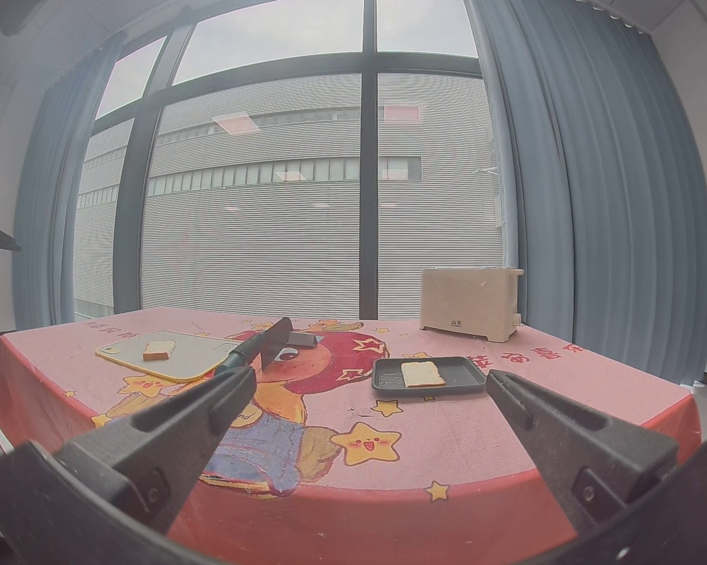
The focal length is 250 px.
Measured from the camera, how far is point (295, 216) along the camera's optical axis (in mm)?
1106

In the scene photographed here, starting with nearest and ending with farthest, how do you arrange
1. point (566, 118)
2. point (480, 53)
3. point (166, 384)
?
point (166, 384)
point (566, 118)
point (480, 53)

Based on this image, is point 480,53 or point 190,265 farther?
point 190,265

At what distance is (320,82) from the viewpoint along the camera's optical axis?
101.0 cm

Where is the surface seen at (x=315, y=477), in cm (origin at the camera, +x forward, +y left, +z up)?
(17.6, 3.2, -15.8)

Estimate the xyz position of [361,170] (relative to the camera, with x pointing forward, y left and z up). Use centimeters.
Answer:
(97.8, -2.9, 47.1)

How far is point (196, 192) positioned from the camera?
1199mm

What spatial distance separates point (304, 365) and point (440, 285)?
0.36 meters

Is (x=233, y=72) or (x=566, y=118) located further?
(x=233, y=72)

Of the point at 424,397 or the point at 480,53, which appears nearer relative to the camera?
the point at 424,397

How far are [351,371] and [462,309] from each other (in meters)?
0.30

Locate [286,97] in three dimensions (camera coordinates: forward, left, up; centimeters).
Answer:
(105.1, 36.3, 94.0)

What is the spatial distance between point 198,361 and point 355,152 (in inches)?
39.17

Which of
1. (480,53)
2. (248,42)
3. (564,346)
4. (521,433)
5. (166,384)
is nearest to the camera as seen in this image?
(521,433)

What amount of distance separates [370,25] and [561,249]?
1444 millimetres

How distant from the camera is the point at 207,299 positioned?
4.058 feet

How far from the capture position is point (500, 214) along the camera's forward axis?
3.120 ft

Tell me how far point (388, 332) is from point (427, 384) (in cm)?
30.4

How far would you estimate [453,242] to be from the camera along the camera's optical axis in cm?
99.6

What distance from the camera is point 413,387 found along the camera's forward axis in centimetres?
30.9

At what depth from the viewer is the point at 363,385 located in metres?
0.34

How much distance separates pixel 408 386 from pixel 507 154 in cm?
95.3

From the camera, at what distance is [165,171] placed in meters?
1.23
